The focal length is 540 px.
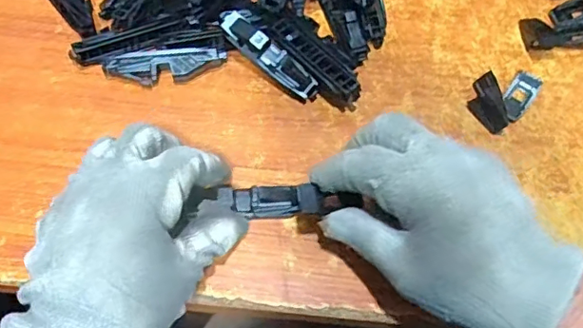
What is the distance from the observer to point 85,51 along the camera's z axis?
0.366m

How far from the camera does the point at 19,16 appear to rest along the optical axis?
1.274ft

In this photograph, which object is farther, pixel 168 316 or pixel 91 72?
pixel 91 72

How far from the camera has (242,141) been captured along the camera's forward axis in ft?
1.171

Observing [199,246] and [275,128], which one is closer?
[199,246]

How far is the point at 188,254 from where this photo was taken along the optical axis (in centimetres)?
27.8

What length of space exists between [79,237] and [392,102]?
0.226 metres

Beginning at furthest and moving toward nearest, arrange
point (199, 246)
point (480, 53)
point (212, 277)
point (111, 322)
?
point (480, 53) > point (212, 277) > point (199, 246) > point (111, 322)

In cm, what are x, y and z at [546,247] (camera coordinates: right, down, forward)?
(11.9, 3.9, 25.4)

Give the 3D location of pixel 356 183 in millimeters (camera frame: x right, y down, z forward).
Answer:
(33, 10, 277)

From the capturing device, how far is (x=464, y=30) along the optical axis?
408mm

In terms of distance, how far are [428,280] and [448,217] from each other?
0.110ft

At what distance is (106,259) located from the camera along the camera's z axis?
24.4 cm

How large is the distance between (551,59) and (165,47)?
27.9cm

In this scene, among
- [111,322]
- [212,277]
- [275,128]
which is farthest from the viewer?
[275,128]

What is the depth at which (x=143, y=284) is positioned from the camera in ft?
0.819

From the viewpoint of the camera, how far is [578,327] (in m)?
0.238

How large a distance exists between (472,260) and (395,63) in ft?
0.619

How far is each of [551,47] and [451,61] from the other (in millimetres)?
77

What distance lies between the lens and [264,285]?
0.318 metres

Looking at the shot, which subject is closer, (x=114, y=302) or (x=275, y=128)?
(x=114, y=302)

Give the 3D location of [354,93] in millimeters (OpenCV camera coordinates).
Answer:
(42, -47, 357)

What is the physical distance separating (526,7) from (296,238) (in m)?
0.259
